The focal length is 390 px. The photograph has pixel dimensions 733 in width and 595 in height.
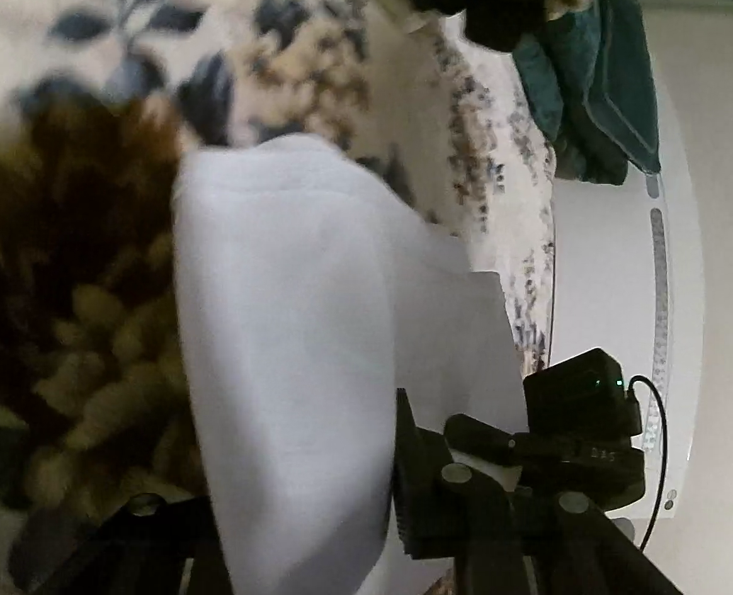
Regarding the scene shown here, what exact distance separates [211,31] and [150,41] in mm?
36

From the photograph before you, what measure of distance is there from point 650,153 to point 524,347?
0.648m

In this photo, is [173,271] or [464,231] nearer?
[173,271]

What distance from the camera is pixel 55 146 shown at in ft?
0.315

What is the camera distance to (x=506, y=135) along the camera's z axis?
0.528m

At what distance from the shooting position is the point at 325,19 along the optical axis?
0.682 ft

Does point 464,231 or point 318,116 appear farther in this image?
point 464,231

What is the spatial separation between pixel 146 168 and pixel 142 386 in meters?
0.088

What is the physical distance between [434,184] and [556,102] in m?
0.566

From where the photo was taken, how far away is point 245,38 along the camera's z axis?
16.2cm

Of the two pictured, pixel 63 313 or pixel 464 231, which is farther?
pixel 464 231

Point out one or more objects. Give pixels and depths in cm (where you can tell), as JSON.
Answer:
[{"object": "flower-patterned blanket", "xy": [37, 224], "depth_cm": 9.4}, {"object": "dark green cloth", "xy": [597, 79], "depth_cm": 62.6}, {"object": "small white garment", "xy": [289, 325]}]

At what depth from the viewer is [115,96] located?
0.369ft

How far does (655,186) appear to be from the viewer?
35.04 inches

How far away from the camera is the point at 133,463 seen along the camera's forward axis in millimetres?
125

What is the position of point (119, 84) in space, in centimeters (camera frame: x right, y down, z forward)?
(-9.9, -8.6, 11.3)

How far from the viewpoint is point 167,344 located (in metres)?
0.142

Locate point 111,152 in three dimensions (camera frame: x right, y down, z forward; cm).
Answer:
(-9.8, -5.6, 11.6)
